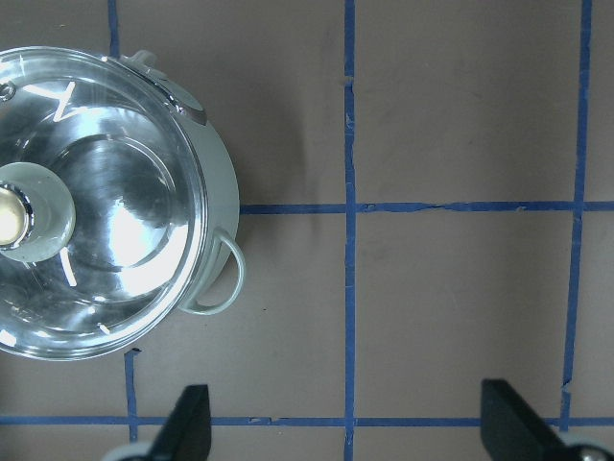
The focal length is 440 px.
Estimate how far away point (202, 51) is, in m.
0.45
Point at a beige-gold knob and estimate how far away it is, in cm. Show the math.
Location: (13, 215)
Edges: (14, 193), (14, 243)
Size in pixels = 243 - 193 = 50 px
True size ≈ 3.2 cm
Depth = focal length * true size / size in pixels = 440 * 3.2 / 50 = 28.2 cm
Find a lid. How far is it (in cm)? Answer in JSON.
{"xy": [101, 182], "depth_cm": 42.1}
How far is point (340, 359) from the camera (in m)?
0.49
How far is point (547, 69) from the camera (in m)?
0.45
